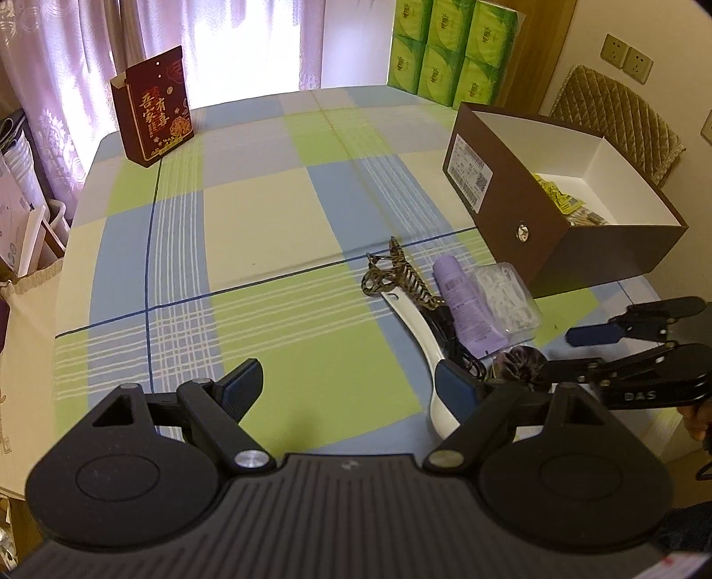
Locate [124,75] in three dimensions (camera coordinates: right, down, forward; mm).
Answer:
(-312, -289, 309)

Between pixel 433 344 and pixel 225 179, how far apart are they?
1.133ft

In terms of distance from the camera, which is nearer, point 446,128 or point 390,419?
point 390,419

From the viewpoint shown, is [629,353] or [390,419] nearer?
[390,419]

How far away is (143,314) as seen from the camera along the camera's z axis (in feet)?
0.959

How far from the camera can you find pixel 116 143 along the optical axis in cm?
46.6

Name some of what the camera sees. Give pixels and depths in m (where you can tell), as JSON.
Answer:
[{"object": "red gift box", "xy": [154, 116], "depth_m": 0.379}, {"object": "spoon", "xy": [422, 339], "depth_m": 0.289}, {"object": "quilted chair", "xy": [618, 120]}, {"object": "brown open box", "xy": [556, 214], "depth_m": 0.260}]

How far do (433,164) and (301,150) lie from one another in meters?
0.207

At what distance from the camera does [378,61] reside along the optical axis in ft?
3.972

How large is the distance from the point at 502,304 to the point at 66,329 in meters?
0.468

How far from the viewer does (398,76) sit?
2.100 feet

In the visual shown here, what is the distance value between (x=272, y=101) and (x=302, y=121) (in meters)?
0.117

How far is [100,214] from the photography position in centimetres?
36.4

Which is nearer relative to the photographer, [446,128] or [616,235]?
[616,235]

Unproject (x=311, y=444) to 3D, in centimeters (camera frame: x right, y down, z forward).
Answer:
(-3.1, 12.7, 24.1)

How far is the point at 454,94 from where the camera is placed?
601mm

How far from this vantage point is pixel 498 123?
0.413 m

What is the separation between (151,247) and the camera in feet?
1.122
